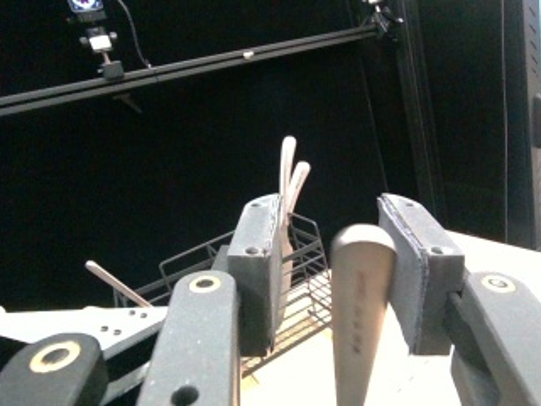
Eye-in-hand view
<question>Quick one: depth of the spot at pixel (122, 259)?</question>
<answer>That's 1.137 meters.</answer>
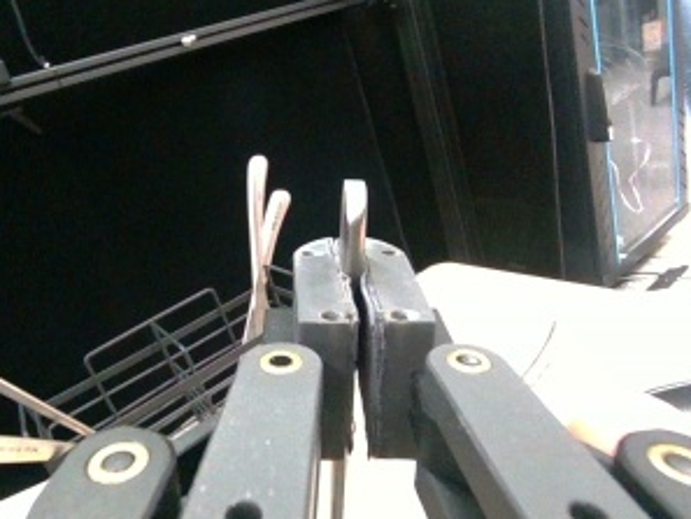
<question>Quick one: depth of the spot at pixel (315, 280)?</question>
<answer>That's 0.093 meters.</answer>
